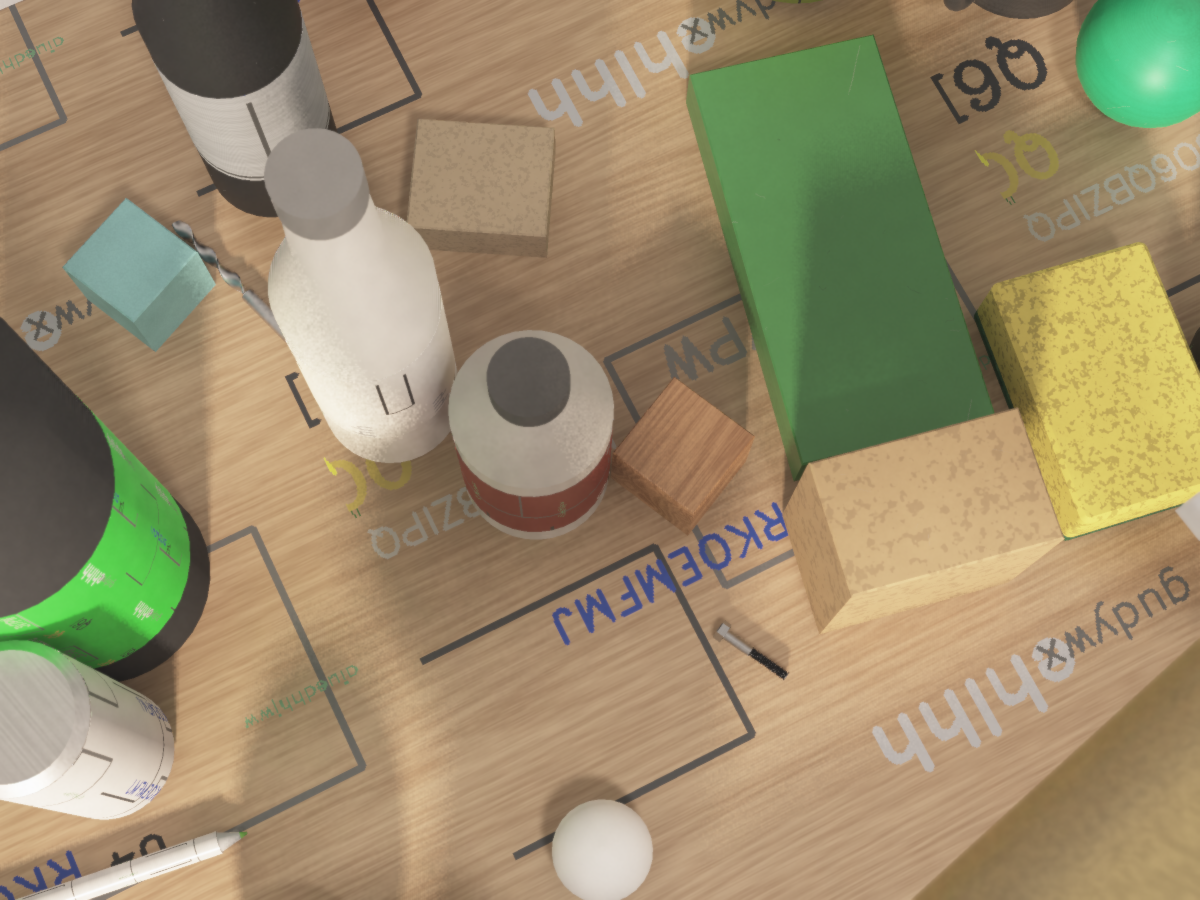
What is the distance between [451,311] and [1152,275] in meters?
0.300

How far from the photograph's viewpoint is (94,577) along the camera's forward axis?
1.903 feet

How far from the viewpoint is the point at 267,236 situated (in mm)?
763

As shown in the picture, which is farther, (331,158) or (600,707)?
(600,707)

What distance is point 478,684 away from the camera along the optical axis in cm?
71.2

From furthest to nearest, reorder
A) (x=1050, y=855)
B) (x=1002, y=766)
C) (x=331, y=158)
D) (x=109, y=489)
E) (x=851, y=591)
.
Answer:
(x=1002, y=766)
(x=851, y=591)
(x=109, y=489)
(x=331, y=158)
(x=1050, y=855)

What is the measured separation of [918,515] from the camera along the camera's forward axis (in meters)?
0.643

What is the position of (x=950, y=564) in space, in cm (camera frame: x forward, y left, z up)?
(63.8, -13.0, -4.3)

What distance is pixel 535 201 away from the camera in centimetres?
74.2

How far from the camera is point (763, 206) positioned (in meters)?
0.740

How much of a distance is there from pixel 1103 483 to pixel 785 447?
0.132 m

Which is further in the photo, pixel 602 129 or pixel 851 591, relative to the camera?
pixel 602 129

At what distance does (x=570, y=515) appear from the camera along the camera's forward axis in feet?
2.301

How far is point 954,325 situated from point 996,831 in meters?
0.459

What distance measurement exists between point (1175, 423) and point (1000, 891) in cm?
47.8

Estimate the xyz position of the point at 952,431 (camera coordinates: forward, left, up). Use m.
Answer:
(0.652, -0.134, 0.007)

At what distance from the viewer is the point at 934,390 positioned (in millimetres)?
719
